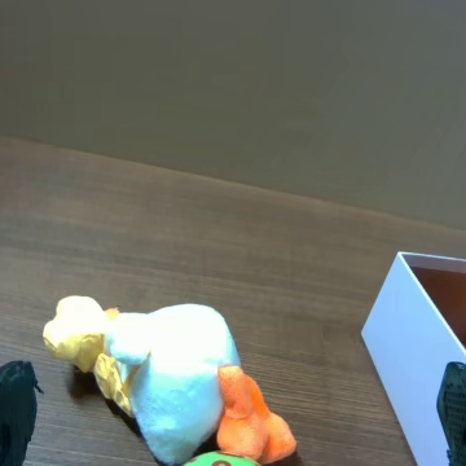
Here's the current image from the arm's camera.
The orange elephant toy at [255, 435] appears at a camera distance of 24.2 cm.
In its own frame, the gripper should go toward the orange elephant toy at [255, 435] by 0.9 cm right and 13.8 cm down.
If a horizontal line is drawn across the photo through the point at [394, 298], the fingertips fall below it.
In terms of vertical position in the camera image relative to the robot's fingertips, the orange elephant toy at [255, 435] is further down.
